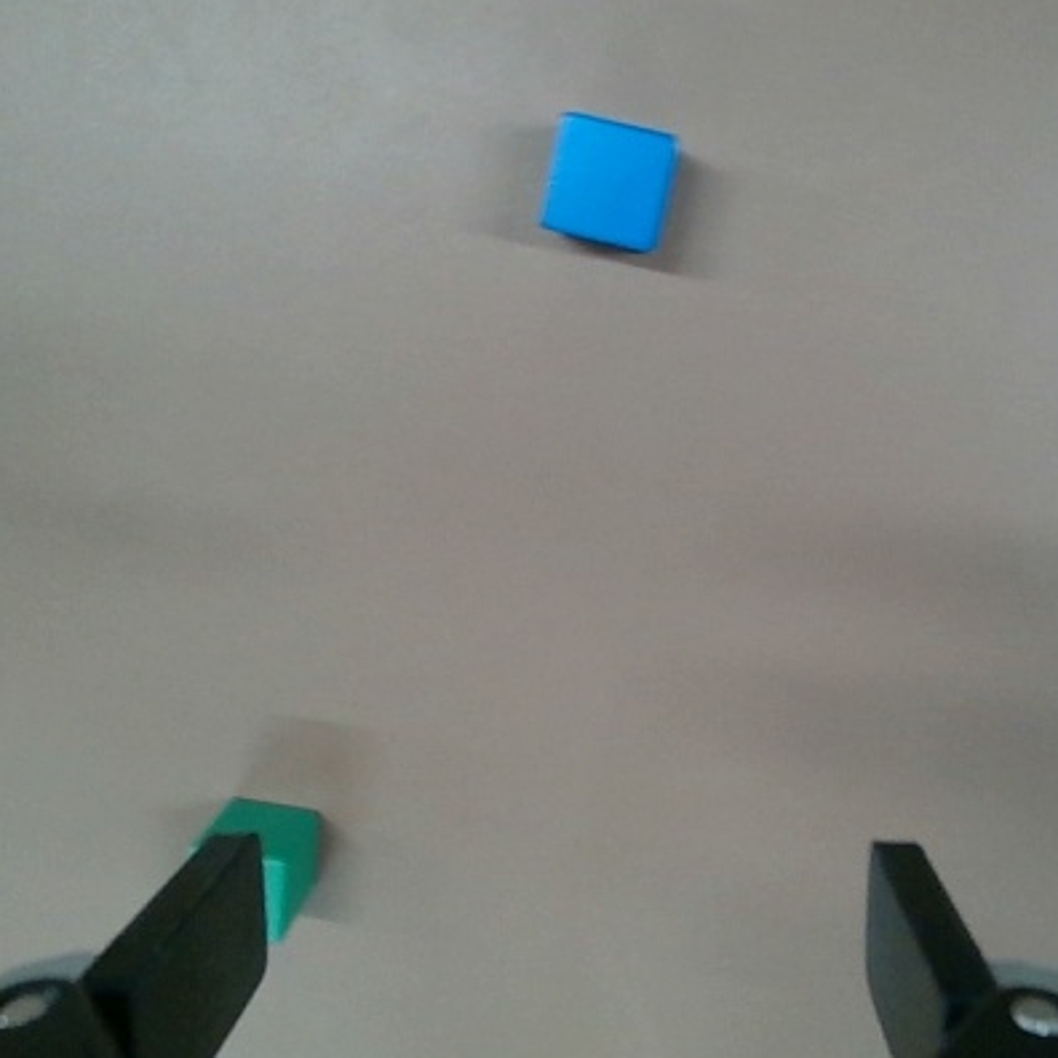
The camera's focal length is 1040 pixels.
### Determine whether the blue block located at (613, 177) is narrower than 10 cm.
Yes

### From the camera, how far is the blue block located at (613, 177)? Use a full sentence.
The blue block located at (613, 177) has a depth from the camera of 43.3 cm.

